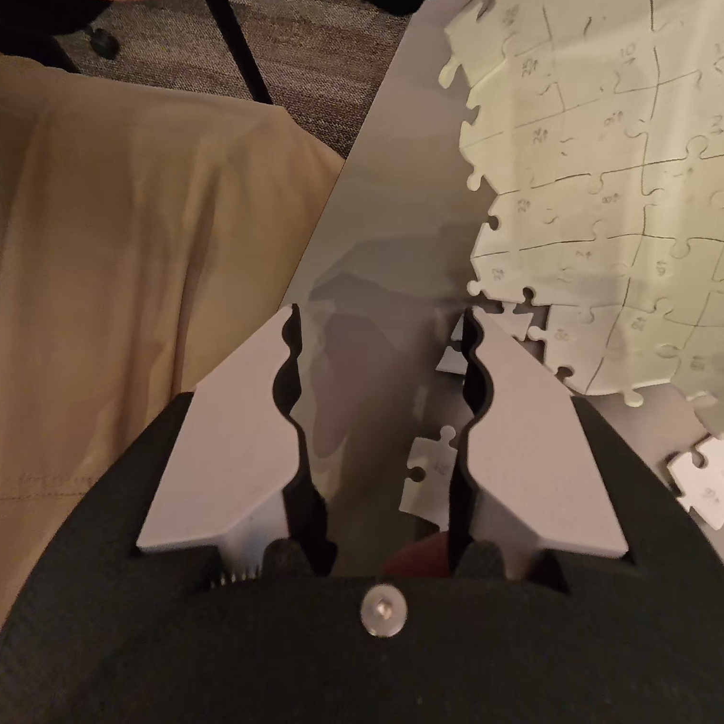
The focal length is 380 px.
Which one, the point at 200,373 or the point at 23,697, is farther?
the point at 200,373

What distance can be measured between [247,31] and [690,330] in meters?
1.461

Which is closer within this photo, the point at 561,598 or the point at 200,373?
the point at 561,598

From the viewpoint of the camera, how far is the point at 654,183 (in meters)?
0.120

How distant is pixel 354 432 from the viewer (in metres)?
0.151

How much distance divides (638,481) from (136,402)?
20.0cm

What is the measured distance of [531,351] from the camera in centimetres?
14.6

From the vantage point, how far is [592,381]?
0.134 meters

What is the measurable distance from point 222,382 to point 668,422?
0.496 ft

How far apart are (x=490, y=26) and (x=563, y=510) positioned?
118 millimetres

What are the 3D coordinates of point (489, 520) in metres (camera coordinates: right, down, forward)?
(0.023, 0.028, 0.069)

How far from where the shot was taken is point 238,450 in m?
0.078

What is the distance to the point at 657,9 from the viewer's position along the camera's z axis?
3.62 inches

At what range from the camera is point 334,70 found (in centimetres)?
104.9

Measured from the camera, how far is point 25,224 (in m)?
0.179

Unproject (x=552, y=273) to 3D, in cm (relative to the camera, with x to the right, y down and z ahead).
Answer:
(7.4, -3.4, 14.2)

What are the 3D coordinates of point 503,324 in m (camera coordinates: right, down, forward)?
(0.057, -0.015, 0.149)

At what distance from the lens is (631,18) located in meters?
0.095

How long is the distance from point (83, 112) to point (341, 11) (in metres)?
1.270

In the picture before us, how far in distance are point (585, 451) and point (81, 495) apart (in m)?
0.201
